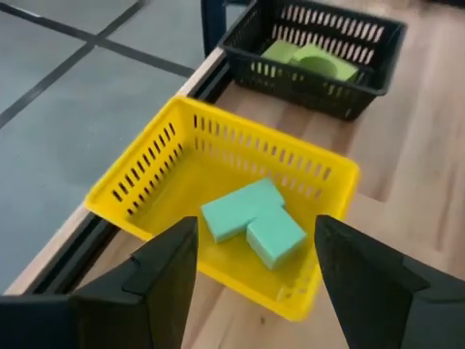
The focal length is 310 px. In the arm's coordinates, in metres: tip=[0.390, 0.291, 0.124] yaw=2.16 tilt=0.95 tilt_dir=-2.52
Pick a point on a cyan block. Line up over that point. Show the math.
Cyan block: pixel (234, 208)
Spot straight below the gripper: (256, 290)
Offset right in the picture ≈ -0.012 m
Offset up in the picture ≈ 0.070 m
Picture right, in the arm's axes = (cos(yaw), sin(yaw)) = (cos(2.16), sin(2.16)) = (-0.556, 0.831)
Picture up, in the arm's axes = (-sin(yaw), cos(yaw)) = (-0.831, -0.556)
Move = offset right × picture right + offset up × picture up = -0.012 × (-0.556, 0.831) + 0.070 × (-0.831, -0.556) = (-0.051, -0.049) m
Goal = tip + move = (0.390, 0.291) + (-0.051, -0.049) = (0.339, 0.242) m
Distance to move = √((-0.051)² + (-0.049)²) = 0.071 m
Lined up already (within 0.02 m)? 0.071 ≥ 0.02, so no
